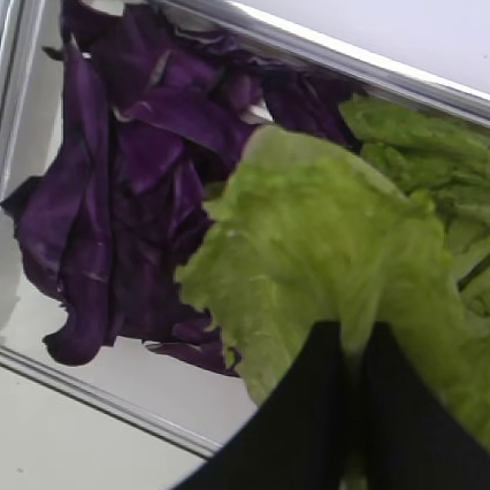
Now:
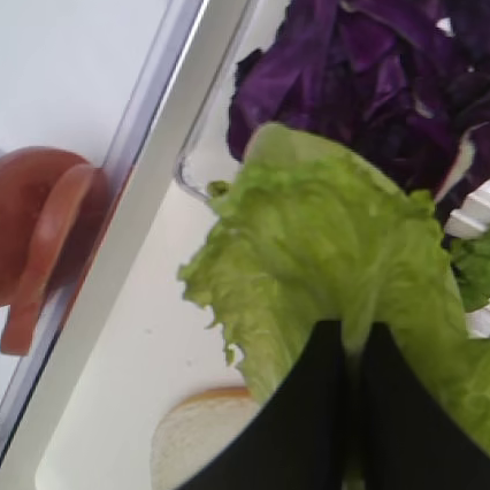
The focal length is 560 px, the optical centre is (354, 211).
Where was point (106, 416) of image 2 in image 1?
out of view
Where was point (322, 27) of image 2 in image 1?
[96, 143]
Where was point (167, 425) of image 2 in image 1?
out of view
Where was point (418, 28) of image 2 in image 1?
[212, 126]
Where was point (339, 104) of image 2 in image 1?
[137, 225]
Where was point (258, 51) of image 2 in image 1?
[33, 178]
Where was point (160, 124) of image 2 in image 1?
out of view
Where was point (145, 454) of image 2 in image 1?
out of view
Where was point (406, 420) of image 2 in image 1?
on the gripper
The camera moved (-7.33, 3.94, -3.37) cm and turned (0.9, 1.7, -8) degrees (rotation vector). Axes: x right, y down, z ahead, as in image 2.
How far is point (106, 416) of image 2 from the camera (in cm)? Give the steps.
In image 1: out of view, so can't triangulate
Depth: about 29.8 cm
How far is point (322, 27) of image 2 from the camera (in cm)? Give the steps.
In image 1: (96, 143)
Lens distortion: small
Corrected for the turn = (96, 143) rotated by (-0.9, -1.7, 8) degrees = (88, 114)
Shift in x = 88 - 322 = -234 px
Pixels from centre = 88 - 354 = -266 px
Depth = (focal length * move right - pixels from centre * move ahead) / shift = (560 * (-7.33) - (-266) * (-3.37)) / (-234) = (-4104.8 - 896.42) / (-234) = -5001.22 / (-234) = 21.4 cm
